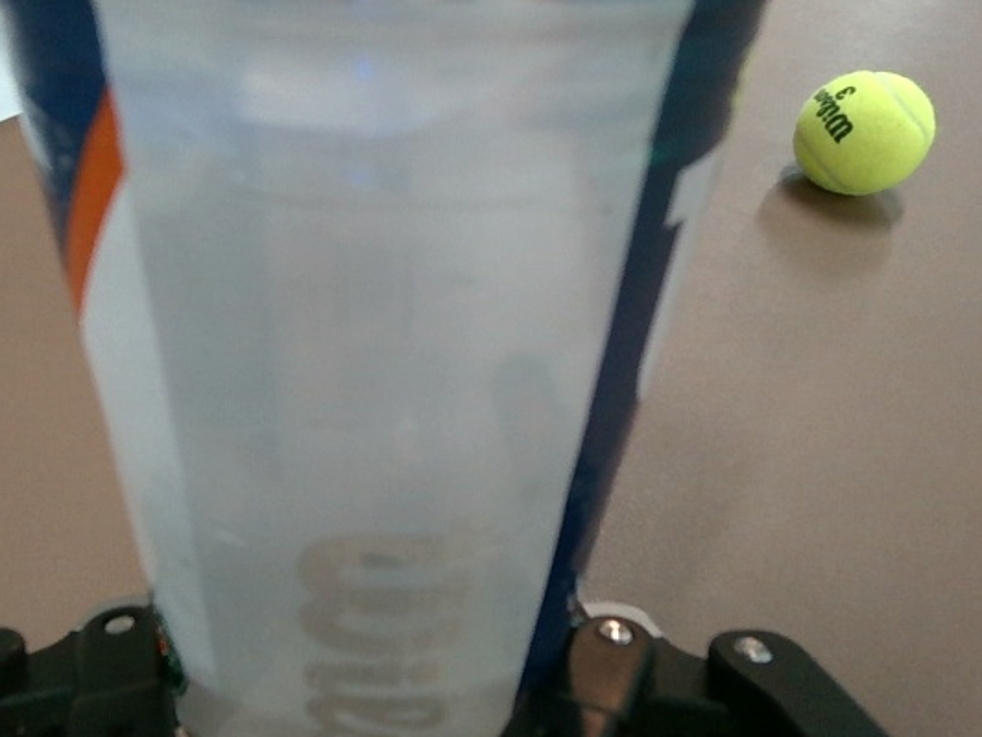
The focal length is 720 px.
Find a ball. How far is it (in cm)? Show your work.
Location: (864, 132)
Edge pixels: (864, 71), (864, 194)
Apparent span = 194 − 71 = 123 px
Actual span ≈ 6.7 cm
Distance from the camera = focal length × actual span ÷ apparent span = 720 × 6.7 ÷ 123 = 39.2 cm
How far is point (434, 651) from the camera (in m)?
0.09
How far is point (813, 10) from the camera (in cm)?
63.5
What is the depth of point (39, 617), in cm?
22.1
